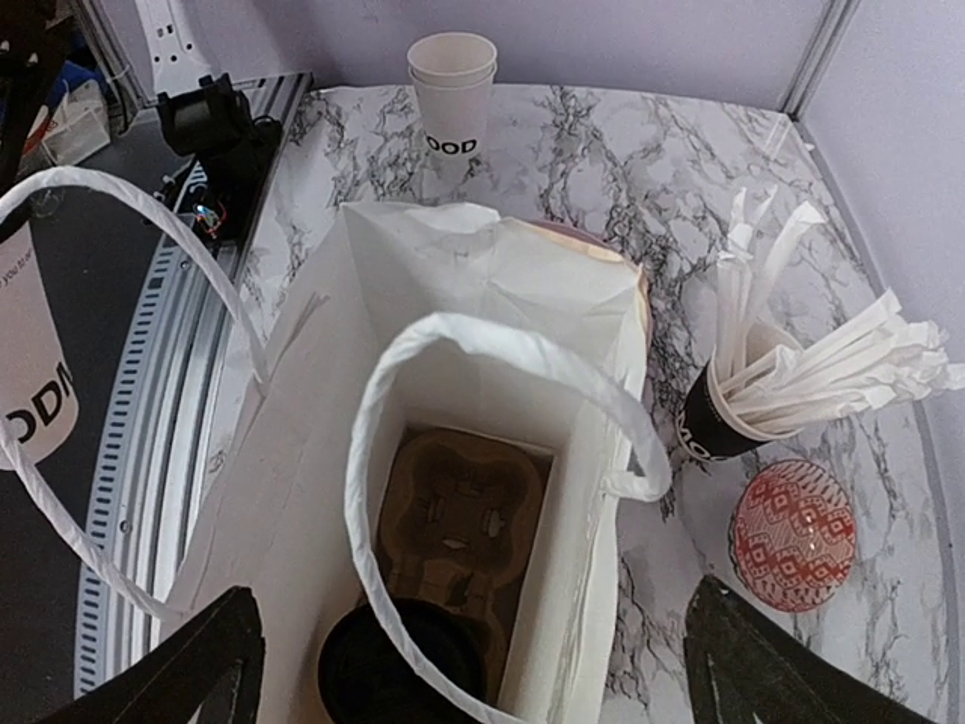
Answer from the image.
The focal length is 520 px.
Distance from the claw tips to the patterned bowl at pixel (792, 524) is estimated at three hundred eighty-nine millimetres.
